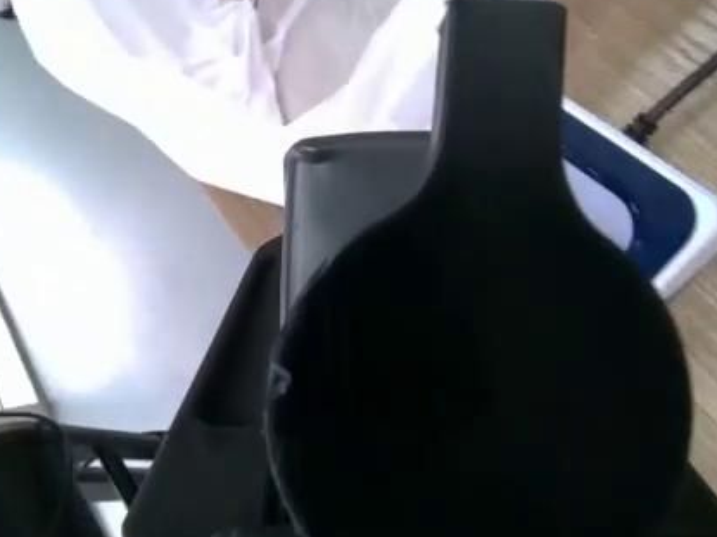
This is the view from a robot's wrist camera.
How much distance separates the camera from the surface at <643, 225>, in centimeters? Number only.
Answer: 19.3
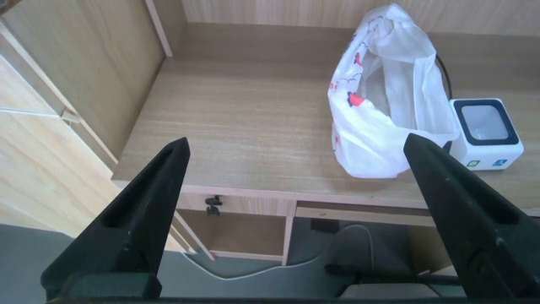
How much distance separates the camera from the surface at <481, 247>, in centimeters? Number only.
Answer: 8.0
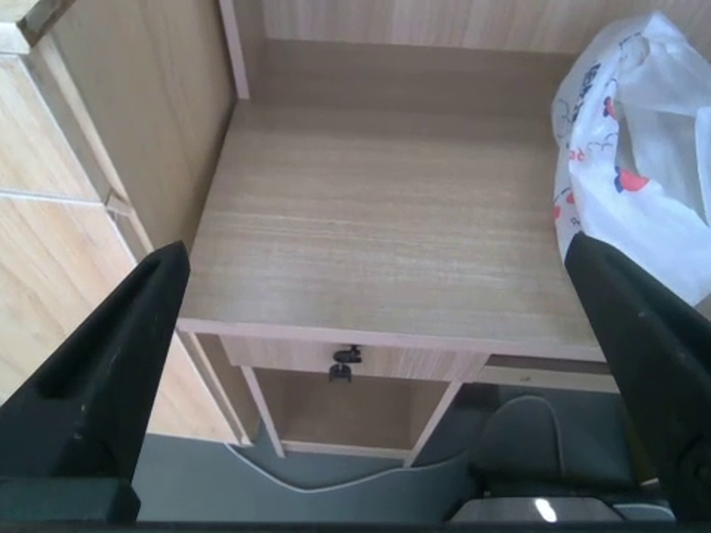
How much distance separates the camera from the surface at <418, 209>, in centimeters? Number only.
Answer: 50.4
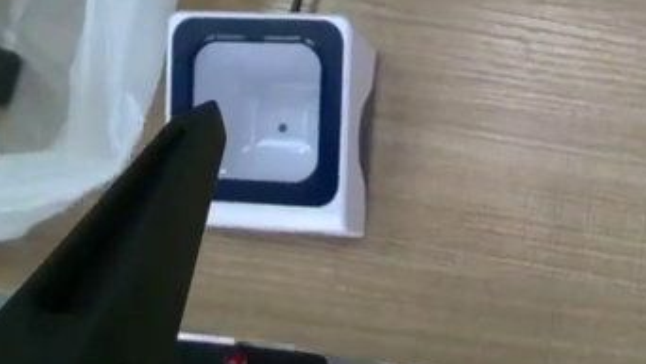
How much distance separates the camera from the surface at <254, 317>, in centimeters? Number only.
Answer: 33.3
